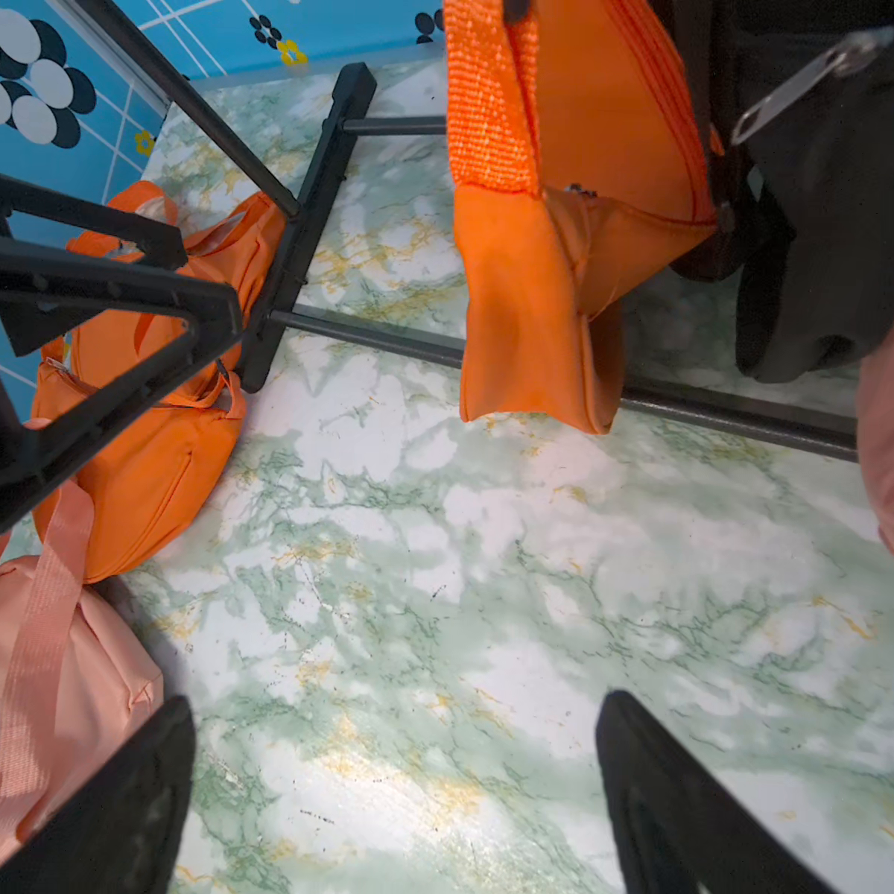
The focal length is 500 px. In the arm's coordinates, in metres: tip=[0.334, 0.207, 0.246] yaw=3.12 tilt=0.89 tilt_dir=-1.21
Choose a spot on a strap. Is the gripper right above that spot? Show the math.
Strap: at (35, 668)
Going straight down, the gripper lands at: (548, 659)
Offset right in the image ≈ -0.392 m
Offset up in the image ≈ -0.017 m
Image right, in the arm's axes = (cos(yaw), sin(yaw)) = (cos(3.12), sin(3.12)) = (-1.000, 0.022)
Image up, in the arm's axes = (-sin(yaw), cos(yaw)) = (-0.022, -1.000)
Move = offset right * image right + offset up * image up = -0.392 * (-1.000, 0.022) + (-0.017) * (-0.022, -1.000) = (0.392, 0.008) m
Goal = tip + move = (0.334, 0.207) + (0.392, 0.008) = (0.726, 0.215) m
Length of the move = sqrt(0.392^2 + 0.008^2) = 0.392 m
Lined up (within 0.02 m)? 0.392 >= 0.02, so no
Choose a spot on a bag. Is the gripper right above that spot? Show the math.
Bag: at (546, 215)
Going straight down, the gripper lands at: (548, 659)
Offset right in the image ≈ 0.036 m
Offset up in the image ≈ 0.145 m
Image right, in the arm's axes = (cos(yaw), sin(yaw)) = (cos(3.12), sin(3.12)) = (-1.000, 0.022)
Image up, in the arm's axes = (-sin(yaw), cos(yaw)) = (-0.022, -1.000)
Move = offset right * image right + offset up * image up = 0.036 * (-1.000, 0.022) + 0.145 * (-0.022, -1.000) = (-0.039, -0.144) m
Goal = tip + move = (0.334, 0.207) + (-0.039, -0.144) = (0.295, 0.063) m
Length of the move = sqrt((-0.039)^2 + (-0.144)^2) = 0.149 m
Lined up (within 0.02 m)? 0.149 >= 0.02, so no
